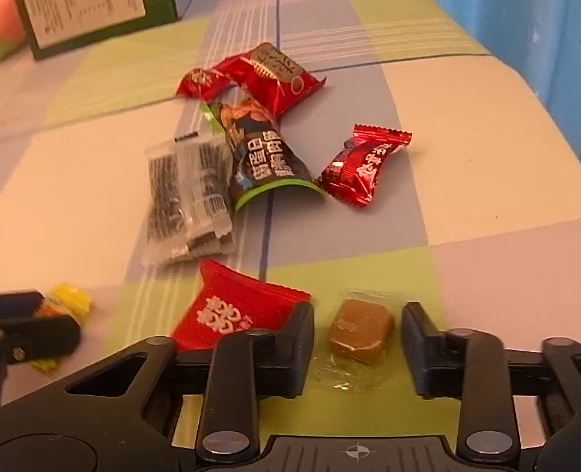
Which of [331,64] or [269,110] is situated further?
[331,64]

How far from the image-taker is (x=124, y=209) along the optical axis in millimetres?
255

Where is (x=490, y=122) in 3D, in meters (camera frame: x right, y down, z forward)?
(0.122, -0.070, 0.251)

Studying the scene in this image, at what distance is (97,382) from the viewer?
3.11 inches

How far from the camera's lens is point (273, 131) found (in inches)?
9.63

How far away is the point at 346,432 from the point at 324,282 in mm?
68

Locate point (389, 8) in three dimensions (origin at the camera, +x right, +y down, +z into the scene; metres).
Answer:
(0.091, -0.222, 0.394)

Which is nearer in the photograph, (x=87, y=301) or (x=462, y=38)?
(x=87, y=301)

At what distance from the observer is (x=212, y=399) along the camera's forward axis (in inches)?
2.88

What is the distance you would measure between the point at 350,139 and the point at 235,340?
16.7 centimetres

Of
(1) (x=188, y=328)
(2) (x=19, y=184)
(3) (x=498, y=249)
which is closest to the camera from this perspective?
(1) (x=188, y=328)

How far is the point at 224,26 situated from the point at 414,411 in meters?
0.398

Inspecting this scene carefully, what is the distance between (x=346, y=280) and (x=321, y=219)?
0.040 metres

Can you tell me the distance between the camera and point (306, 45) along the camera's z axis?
1.163 feet

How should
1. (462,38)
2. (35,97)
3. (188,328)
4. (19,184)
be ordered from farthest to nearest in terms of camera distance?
(35,97)
(462,38)
(19,184)
(188,328)

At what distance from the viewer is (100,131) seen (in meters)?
0.323

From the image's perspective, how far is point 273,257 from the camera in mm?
212

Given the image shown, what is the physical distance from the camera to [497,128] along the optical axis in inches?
9.71

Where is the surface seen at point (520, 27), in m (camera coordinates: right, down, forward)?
(0.383, -0.353, 0.633)

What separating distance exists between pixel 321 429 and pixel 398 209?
11.4cm

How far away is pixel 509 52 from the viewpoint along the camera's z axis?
0.684m

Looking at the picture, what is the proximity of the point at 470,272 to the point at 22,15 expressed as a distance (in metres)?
0.554

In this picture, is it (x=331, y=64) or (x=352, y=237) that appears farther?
(x=331, y=64)
